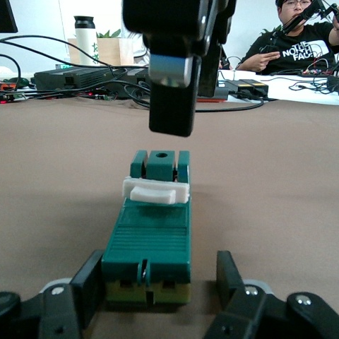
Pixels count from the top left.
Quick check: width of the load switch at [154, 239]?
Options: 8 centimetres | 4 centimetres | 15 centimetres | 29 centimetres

4 centimetres

